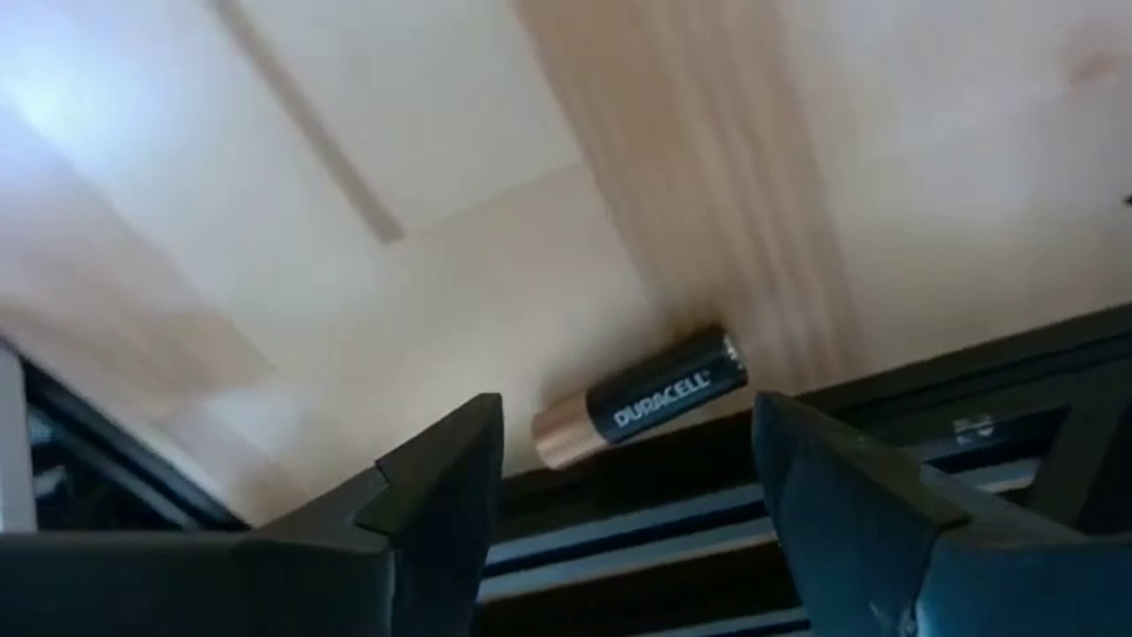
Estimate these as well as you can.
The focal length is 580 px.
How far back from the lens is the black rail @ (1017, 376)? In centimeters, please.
Roughly 11.7 centimeters.
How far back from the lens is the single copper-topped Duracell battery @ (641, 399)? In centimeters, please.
Roughly 12.4 centimeters.
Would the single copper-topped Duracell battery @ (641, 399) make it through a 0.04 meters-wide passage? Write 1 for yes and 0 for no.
1
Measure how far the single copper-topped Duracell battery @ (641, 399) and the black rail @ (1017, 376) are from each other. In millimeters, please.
Estimated: 78 millimeters.
